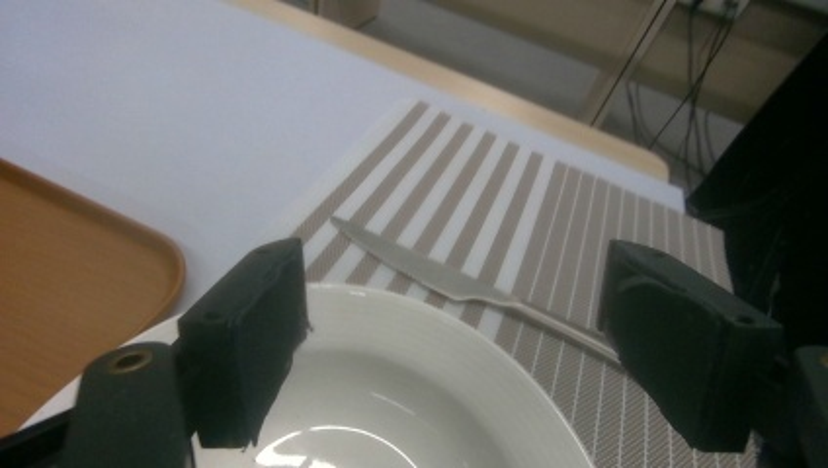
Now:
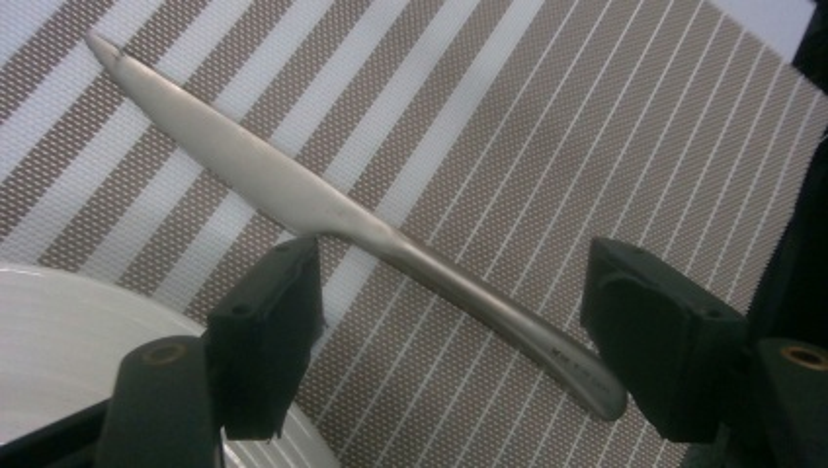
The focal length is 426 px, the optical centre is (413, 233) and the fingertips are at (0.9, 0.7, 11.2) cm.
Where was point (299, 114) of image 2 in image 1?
[440, 245]
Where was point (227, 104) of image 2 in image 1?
[403, 243]
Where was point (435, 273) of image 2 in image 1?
[539, 317]
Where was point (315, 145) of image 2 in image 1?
[451, 260]
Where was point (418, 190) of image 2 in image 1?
[514, 277]
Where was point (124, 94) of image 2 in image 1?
[351, 240]
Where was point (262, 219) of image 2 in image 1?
[434, 294]
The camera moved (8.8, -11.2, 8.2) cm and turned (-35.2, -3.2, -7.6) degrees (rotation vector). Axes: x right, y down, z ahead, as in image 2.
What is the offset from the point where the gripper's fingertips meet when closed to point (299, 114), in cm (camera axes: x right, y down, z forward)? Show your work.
In image 1: (440, 245)
Lens distortion: small
Without the rotation = (440, 245) rotated by (35.2, 3.2, 7.6) degrees = (491, -43)
Disparity in x = 491 - 299 = 192 px
Pixels from centre = 491 - 413 = 78 px
Depth = (focal length × move right - pixels from centre × move ahead) / disparity = (426 × 8.8 - 78 × 8.2) / 192 = (3748.8 - 639.6) / 192 = 3109.2 / 192 = 16.2 cm
Right of the camera = (x - centre x) × depth / focal length = (299 - 413) × 16.2 / 426 = -4.3 cm
Down from the camera = (y - centre y) × depth / focal length = (114 - 233) × 16.2 / 426 = -4.5 cm
Offset = (right, down, depth) - fingertips = (-4.3, -4.5, 16.2) - (0.9, 0.7, 11.2) = (-5.2, -5.2, 5.0) cm
Between the fingers? no
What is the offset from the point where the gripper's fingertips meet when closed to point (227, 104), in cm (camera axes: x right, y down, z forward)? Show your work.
In image 1: (403, 243)
Lens distortion: small
Without the rotation = (403, 243) rotated by (35.2, 3.2, 7.6) degrees = (447, -52)
Disparity in x = 447 - 227 = 220 px
Pixels from centre = 447 - 413 = 34 px
Depth = (focal length × move right - pixels from centre × move ahead) / disparity = (426 × 8.8 - 34 × 8.2) / 220 = (3748.8 - 278.8) / 220 = 3470 / 220 = 15.8 cm
Right of the camera = (x - centre x) × depth / focal length = (227 - 413) × 15.8 / 426 = -6.9 cm
Down from the camera = (y - centre y) × depth / focal length = (104 - 233) × 15.8 / 426 = -4.8 cm
Offset = (right, down, depth) - fingertips = (-6.9, -4.8, 15.8) - (0.9, 0.7, 11.2) = (-7.8, -5.5, 4.6) cm
Between the fingers? no
